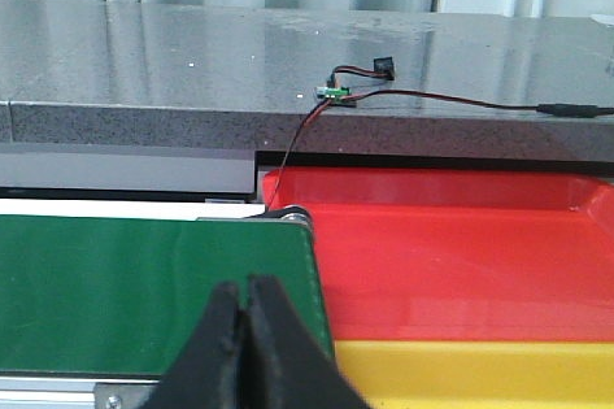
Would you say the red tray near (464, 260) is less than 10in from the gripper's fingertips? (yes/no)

No

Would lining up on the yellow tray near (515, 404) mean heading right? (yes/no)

Yes

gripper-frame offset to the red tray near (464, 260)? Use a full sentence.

The hand-frame displacement from the fingertips to the red tray near (464, 260) is 175mm to the right, 191mm down and 361mm forward.

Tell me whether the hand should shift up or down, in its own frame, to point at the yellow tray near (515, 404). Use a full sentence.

For pointing at the yellow tray near (515, 404), the required vertical shift in the tool frame is down.

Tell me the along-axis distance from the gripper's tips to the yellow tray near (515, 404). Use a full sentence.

Ignoring sideways offset, the yellow tray near (515, 404) is ahead of the fingertips along the approach axis by 199mm.

